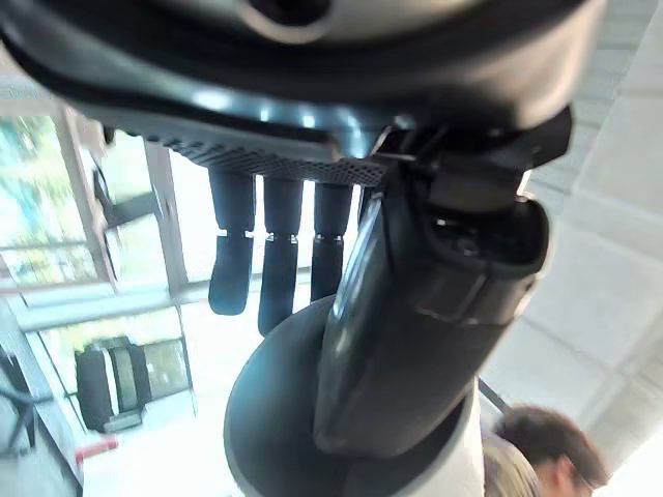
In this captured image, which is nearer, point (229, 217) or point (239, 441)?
point (239, 441)

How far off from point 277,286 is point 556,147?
112mm

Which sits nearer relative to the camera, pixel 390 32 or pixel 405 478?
pixel 390 32

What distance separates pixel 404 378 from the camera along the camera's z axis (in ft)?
0.222

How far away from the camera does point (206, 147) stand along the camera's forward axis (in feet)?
0.233

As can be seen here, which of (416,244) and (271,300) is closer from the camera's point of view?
(416,244)

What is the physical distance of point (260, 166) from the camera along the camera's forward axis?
0.104 metres

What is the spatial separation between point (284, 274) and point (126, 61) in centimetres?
9.9

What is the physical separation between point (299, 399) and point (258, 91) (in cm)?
9.2

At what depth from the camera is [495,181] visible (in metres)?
0.057

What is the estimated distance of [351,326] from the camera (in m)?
0.067

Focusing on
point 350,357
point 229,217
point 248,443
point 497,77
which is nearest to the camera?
point 497,77

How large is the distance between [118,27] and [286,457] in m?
0.107

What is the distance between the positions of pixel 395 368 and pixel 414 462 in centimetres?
4.0

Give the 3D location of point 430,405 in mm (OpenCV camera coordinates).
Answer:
(19, 34, 73)

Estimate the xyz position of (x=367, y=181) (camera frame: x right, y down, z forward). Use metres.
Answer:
(0.008, -0.031, 0.126)

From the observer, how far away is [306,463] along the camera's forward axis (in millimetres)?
97

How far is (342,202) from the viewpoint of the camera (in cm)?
12.6

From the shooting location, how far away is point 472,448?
0.306 ft

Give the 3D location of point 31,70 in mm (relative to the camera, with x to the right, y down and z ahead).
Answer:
(-48, -29, 47)

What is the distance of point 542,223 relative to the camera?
0.063m

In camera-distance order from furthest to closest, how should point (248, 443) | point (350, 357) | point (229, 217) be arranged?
point (229, 217) > point (248, 443) > point (350, 357)

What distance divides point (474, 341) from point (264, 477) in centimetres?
7.7
